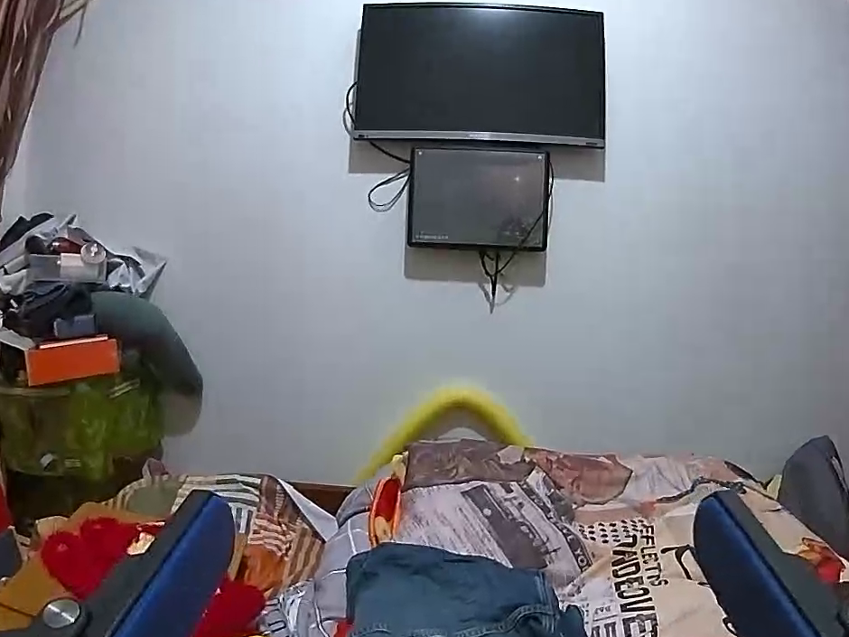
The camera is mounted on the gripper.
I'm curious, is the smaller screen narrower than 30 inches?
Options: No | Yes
Yes

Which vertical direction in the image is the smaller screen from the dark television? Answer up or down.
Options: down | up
down

